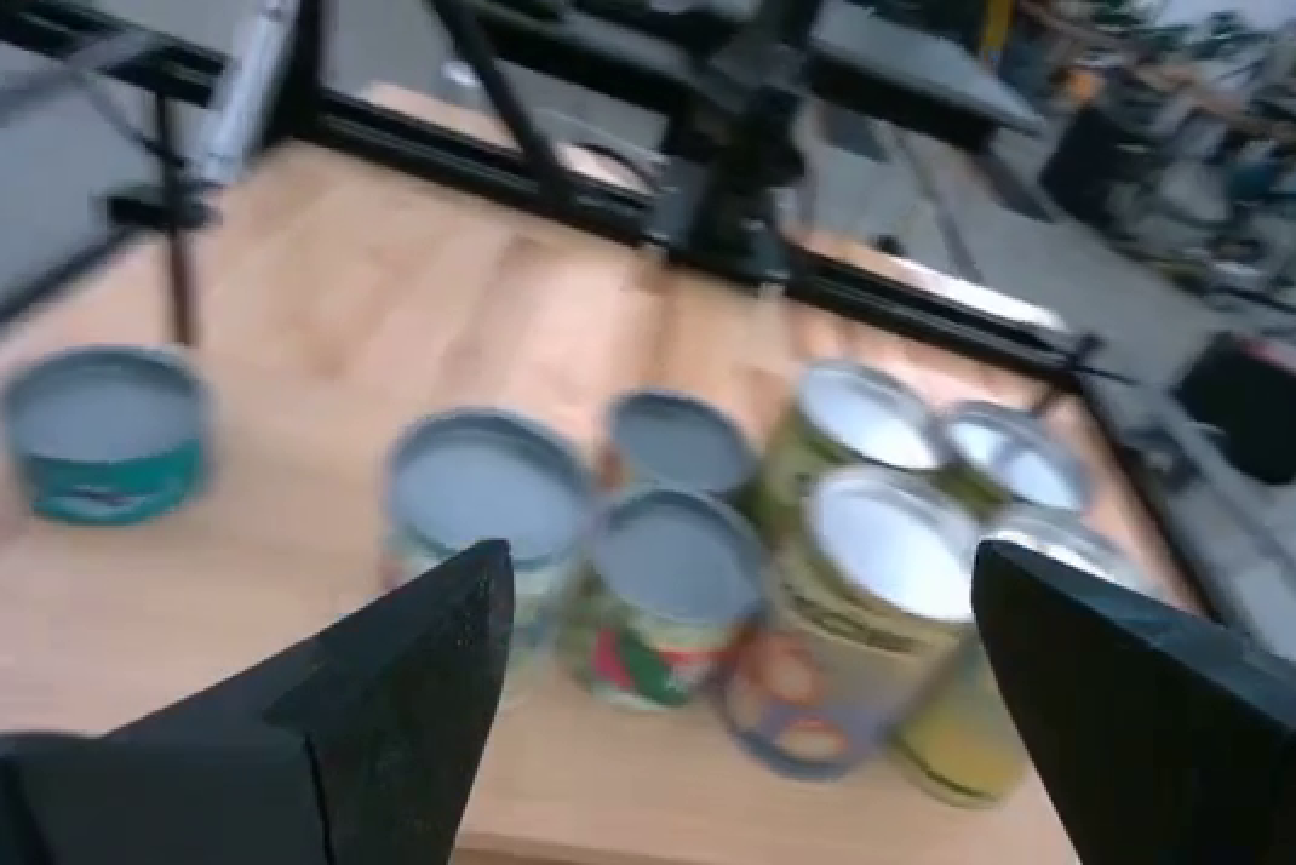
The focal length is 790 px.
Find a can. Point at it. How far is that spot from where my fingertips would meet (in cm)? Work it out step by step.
Where the fingertips would meet: at (758, 567), depth: about 10.9 cm
Can: at (102, 405), depth: about 28.2 cm
Ahead = object depth - fingertip depth = 28.2 - 10.9 = 17.3 cm
Right of the fingertips: about -22.0 cm
Down from the fingertips: about -2.8 cm
Distance = sqrt(ahead^2 + right^2 + down^2) = sqrt(17.3^2 + (-22.0)^2 + (-2.8)^2) = 28.1 cm
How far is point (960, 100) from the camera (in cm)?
96.2
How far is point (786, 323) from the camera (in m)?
0.662
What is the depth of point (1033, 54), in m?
4.829
